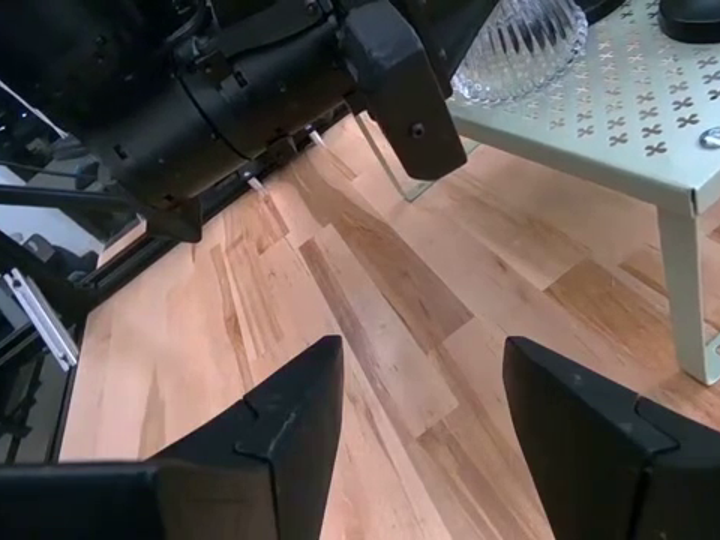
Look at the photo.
Estimate the true distance between the surface at (207, 267) and the surface at (696, 53). (in inches) Roughly is fine. Just the number.
22
Estimate the true distance between the surface at (240, 45) and the surface at (425, 383). (in inches) Roughly is fine. Just the number.
9
Estimate the true distance between the surface at (540, 108) and the surface at (372, 309). (in inches) Roughly is fine. Just the number.
9
